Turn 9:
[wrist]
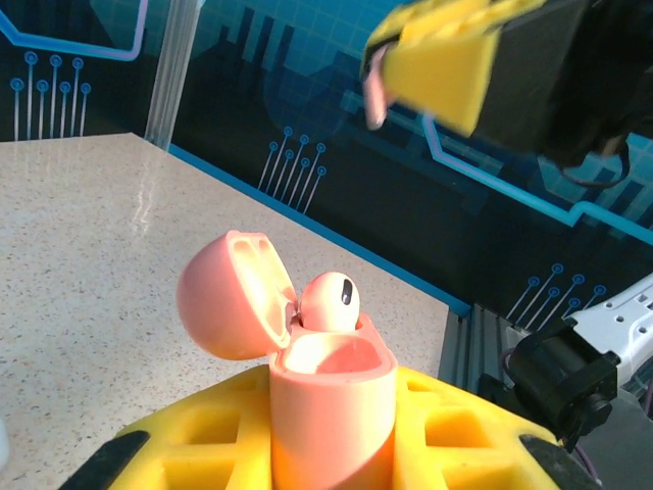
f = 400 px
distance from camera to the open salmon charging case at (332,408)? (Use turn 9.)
5.7 cm

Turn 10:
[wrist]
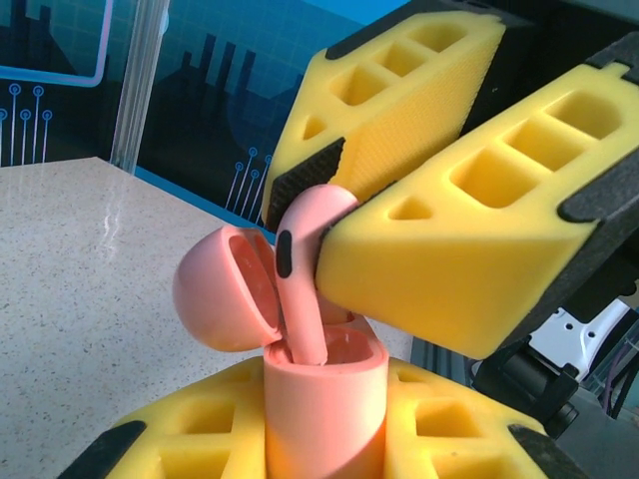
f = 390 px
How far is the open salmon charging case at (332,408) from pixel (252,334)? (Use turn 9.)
1.7 cm

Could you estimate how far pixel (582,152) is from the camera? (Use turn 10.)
6.1 cm

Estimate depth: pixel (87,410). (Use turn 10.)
32.1 cm

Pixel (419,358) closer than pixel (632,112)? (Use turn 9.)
Nope

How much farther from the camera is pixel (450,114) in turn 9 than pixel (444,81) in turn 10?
6.5 cm

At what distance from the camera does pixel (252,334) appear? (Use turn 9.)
6.3 cm

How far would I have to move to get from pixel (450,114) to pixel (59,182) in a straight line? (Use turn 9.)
58.4 cm

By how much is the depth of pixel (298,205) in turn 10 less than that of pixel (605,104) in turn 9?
8.5 cm

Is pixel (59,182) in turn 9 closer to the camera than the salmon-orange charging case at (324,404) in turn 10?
Nope

